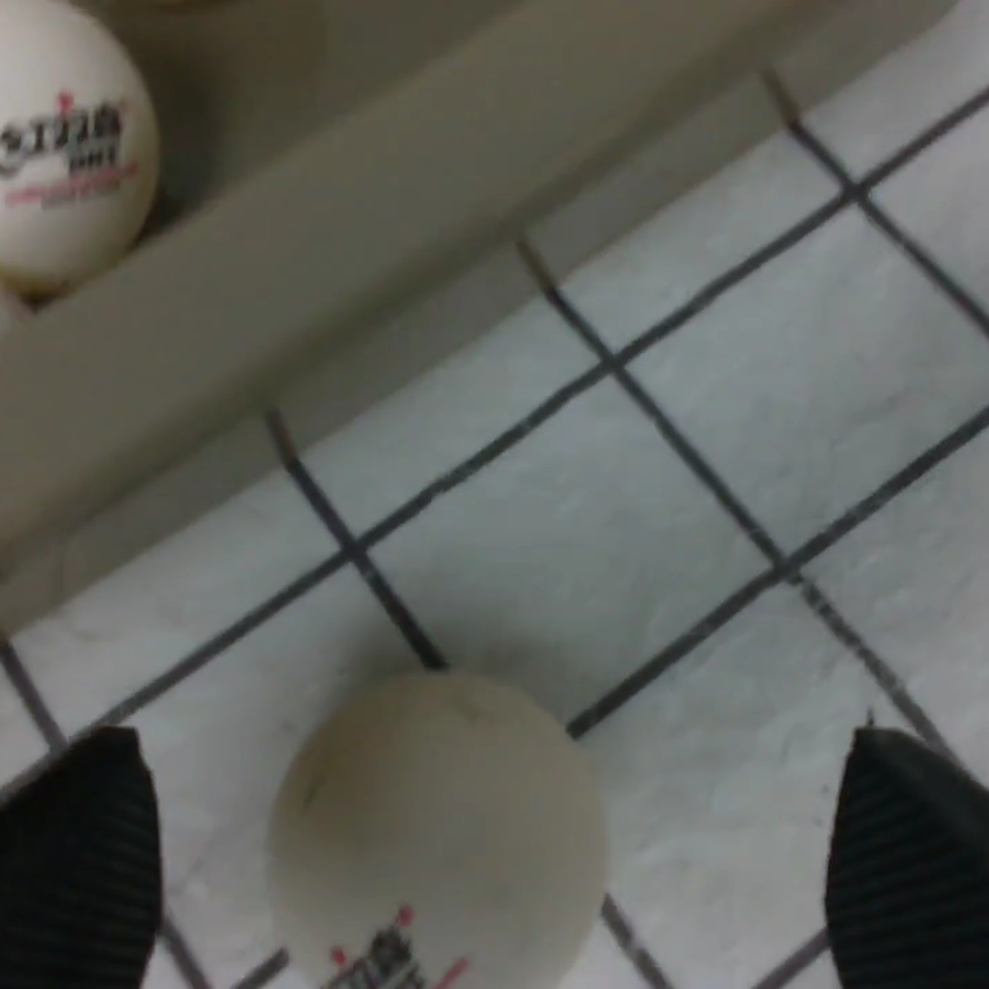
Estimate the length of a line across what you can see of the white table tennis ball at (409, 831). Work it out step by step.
Real span: about 3.7 cm
Edges: (269, 831), (603, 831)
Span in the image = 603 - 269 = 334 px
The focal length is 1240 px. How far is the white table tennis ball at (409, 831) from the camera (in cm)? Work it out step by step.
Depth = focal length * real span / span in the image = 1240 * 3.7 / 334 = 13.7 cm
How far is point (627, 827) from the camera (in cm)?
15.9
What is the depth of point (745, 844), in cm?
15.8
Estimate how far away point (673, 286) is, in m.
0.18
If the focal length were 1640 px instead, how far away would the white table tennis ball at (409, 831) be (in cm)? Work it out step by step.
Depth = focal length * real span / span in the image = 1640 * 3.7 / 334 = 18.2 cm
